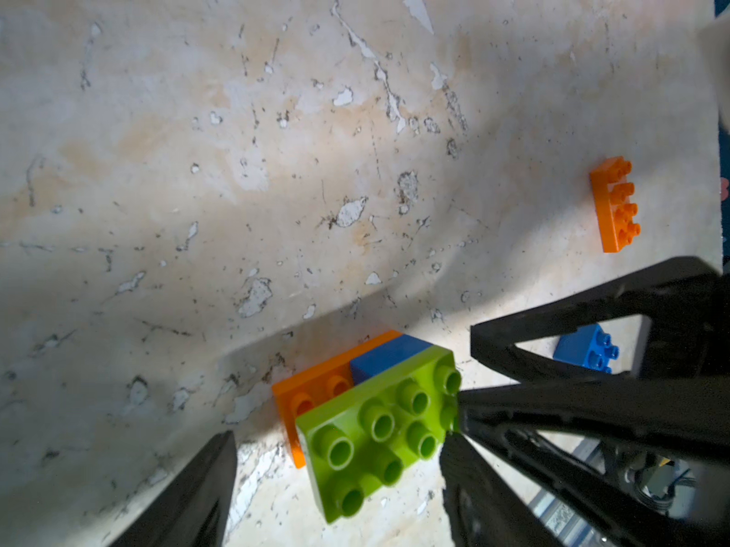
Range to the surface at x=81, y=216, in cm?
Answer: Approximately 8.9 cm.
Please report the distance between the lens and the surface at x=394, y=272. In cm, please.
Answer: Around 15.4 cm.
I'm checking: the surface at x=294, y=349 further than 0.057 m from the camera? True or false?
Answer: true
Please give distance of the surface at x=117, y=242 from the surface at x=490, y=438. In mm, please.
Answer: roughly 135 mm
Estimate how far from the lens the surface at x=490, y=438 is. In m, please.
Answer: Somewhere near 0.101 m.
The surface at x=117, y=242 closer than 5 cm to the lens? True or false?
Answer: false
